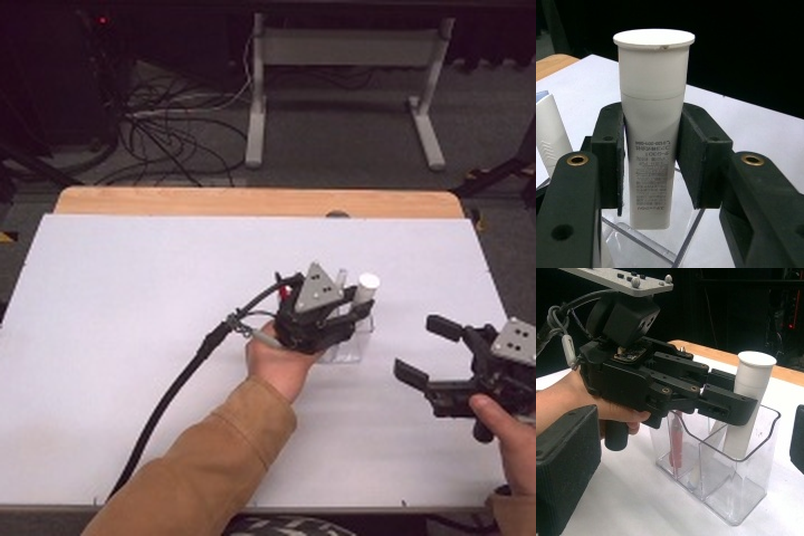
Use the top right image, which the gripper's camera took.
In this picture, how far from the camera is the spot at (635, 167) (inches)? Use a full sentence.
The distance between the lens and the spot at (635, 167) is 3.9 in.

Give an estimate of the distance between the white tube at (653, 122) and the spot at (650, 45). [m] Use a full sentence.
The distance separating the white tube at (653, 122) and the spot at (650, 45) is roughly 0.027 m.

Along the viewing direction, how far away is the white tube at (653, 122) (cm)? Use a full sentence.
The camera is separated from the white tube at (653, 122) by 8.8 cm.

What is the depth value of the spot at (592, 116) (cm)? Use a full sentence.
From the lens, the spot at (592, 116) is about 29.8 cm away.

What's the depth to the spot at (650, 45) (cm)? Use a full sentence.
The distance from the camera to the spot at (650, 45) is 7.6 cm.

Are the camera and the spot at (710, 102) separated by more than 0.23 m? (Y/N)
Y.

